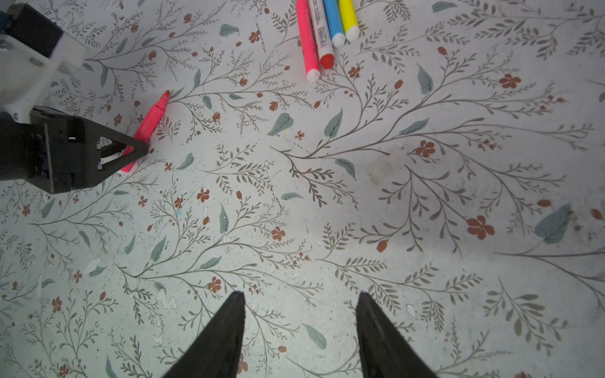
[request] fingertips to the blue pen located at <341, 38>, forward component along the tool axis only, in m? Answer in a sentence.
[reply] Moving straight along its axis, the tool tip reaches the level of the blue pen located at <341, 38> after 0.210 m.
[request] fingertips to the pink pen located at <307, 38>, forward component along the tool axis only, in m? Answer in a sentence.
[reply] Moving straight along its axis, the tool tip reaches the level of the pink pen located at <307, 38> after 0.220 m.
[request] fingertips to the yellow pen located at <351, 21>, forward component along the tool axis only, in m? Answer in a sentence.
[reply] Moving straight along its axis, the tool tip reaches the level of the yellow pen located at <351, 21> after 0.213 m.
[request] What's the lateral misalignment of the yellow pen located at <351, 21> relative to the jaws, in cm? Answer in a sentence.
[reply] Laterally, the yellow pen located at <351, 21> lies away from the gripper tips by 5.8 cm right.
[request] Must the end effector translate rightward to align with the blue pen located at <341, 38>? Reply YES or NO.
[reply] YES
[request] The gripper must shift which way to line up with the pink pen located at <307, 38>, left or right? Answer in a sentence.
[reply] The side of the gripper that the pink pen located at <307, 38> is on is the right.
